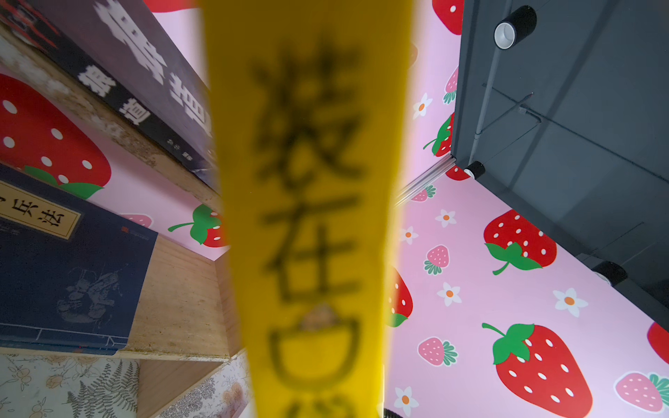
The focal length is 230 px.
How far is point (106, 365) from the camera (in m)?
0.427
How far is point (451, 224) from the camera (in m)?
0.768
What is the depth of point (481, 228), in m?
0.726
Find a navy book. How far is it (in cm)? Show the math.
Location: (75, 254)
Opposite edges: (66, 351), (78, 197)
Size in pixels = sqrt((78 - 66)^2 + (351 - 197)^2) = 154 px
True size ≈ 14.2 cm
Depth = focal length * true size / size in pixels = 230 * 14.2 / 154 = 21.2 cm
